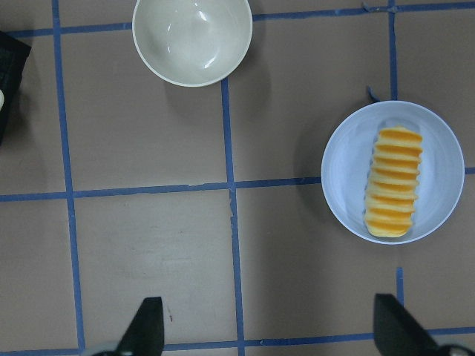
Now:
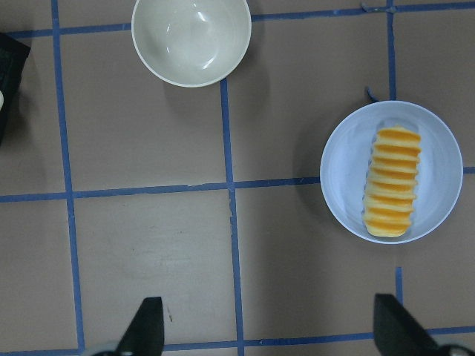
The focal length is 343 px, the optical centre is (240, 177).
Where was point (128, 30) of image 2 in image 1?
[129, 30]
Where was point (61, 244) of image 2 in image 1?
[62, 243]
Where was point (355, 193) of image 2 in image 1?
[356, 194]
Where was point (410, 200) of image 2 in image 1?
[411, 200]
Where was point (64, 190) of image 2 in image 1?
[64, 190]
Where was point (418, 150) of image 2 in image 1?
[420, 151]
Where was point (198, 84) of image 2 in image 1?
[199, 84]
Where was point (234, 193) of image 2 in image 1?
[235, 193]
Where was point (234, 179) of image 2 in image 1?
[235, 179]
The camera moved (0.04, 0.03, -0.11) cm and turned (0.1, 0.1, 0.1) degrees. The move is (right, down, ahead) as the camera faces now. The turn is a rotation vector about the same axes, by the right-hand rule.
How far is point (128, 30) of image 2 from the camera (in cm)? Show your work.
Same point in image 1: (129, 30)
Lens distortion: small
Without the rotation = (129, 30) rotated by (-0.1, -0.1, -0.1) degrees = (128, 31)
Shift in y = 31 - 30 = 1 px, too small to triangulate
Depth by eye ≈ 49.6 cm
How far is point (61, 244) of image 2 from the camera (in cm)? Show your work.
Same point in image 1: (62, 243)
Lens distortion: small
Without the rotation = (62, 243) rotated by (-0.1, -0.1, -0.1) degrees = (61, 244)
Shift in x = 61 - 61 = 0 px, too small to triangulate
Depth by eye ≈ 51.1 cm
